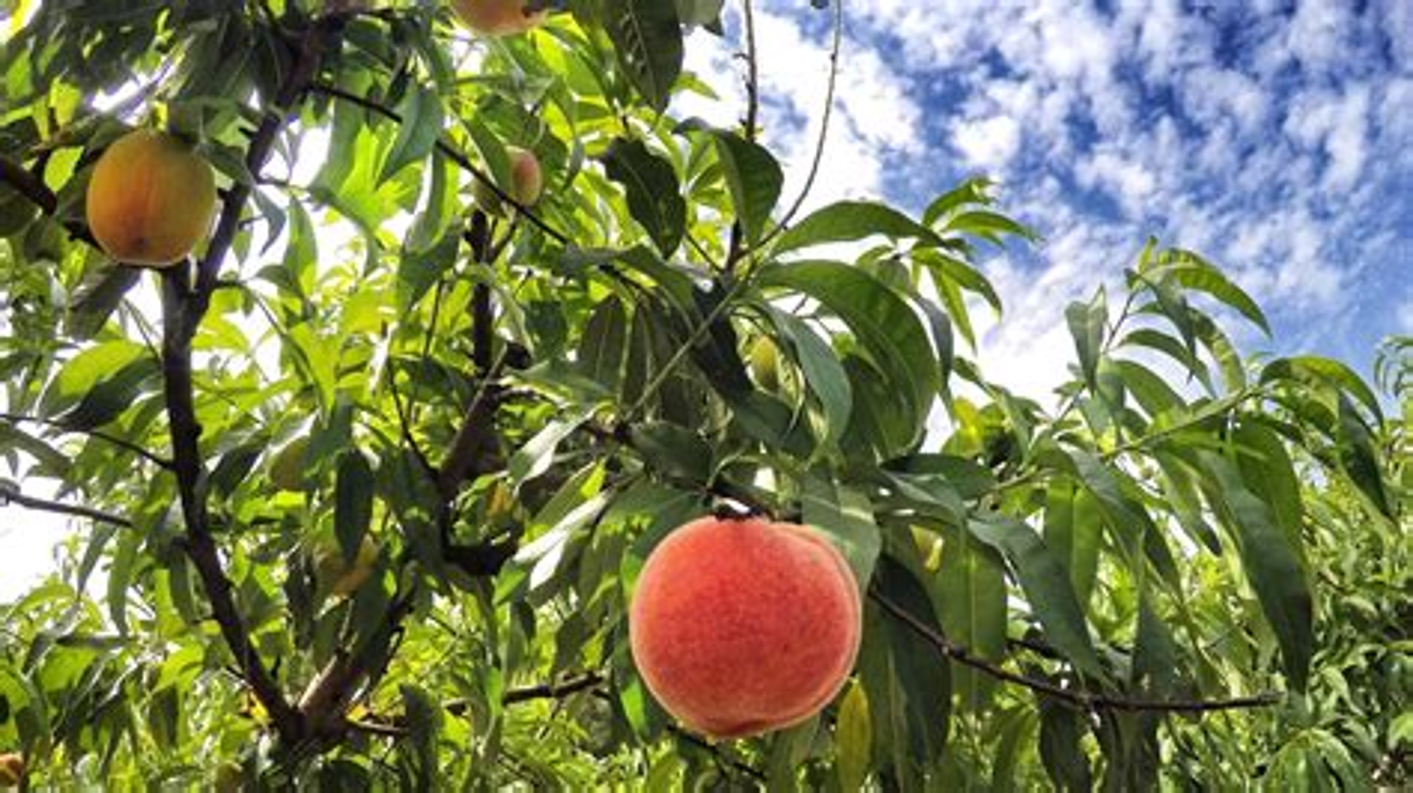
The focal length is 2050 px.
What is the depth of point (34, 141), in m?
0.999
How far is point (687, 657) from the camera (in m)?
0.739
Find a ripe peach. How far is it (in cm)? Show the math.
Pixel: (743, 624)
Endpoints: (633, 645), (860, 606)
Span in the image = sqrt((860 - 633)**2 + (645 - 606)**2) = 230 px
Physical span ~ 8.3 cm
Depth = focal length * physical span / span in the image = 2050 * 8.3 / 230 = 74.0 cm
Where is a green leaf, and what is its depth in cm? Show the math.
Pixel: (1268, 564)
Endpoints: (1208, 451), (1304, 690)
Span in the image = sqrt((1304 - 1208)**2 + (690 - 451)**2) = 258 px
Physical span ~ 10.5 cm
Depth = focal length * physical span / span in the image = 2050 * 10.5 / 258 = 83.4 cm
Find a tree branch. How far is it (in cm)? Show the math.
Pixel: (1056, 690)
Endpoints: (868, 594), (1277, 702)
Span in the image = sqrt((1277 - 868)**2 + (702 - 594)**2) = 423 px
Physical span ~ 16.5 cm
Depth = focal length * physical span / span in the image = 2050 * 16.5 / 423 = 80.0 cm
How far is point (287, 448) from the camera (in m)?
1.012
